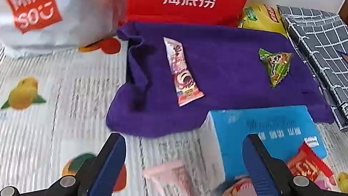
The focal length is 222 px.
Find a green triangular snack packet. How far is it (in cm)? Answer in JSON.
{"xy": [274, 63], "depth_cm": 37.4}
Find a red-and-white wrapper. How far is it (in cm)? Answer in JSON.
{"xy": [309, 165], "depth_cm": 20.0}
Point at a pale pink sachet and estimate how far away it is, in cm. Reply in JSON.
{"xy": [175, 191], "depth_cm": 22.3}
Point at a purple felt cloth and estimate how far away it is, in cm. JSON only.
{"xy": [224, 83], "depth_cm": 37.1}
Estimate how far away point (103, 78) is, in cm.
34.0
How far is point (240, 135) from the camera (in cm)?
23.9
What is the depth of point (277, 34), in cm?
45.2
